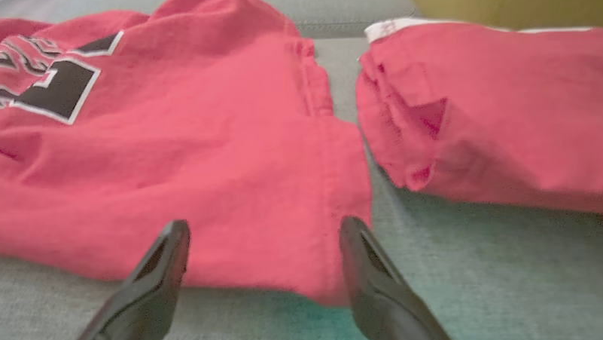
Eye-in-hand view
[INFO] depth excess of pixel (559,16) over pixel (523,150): 326 millimetres
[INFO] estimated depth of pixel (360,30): 499 millimetres
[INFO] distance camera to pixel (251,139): 175 millimetres
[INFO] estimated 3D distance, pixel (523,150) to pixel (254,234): 97 millimetres
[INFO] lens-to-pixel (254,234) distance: 129 millimetres
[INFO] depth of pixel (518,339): 119 millimetres
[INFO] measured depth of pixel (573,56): 197 millimetres
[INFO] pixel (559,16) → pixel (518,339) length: 467 millimetres
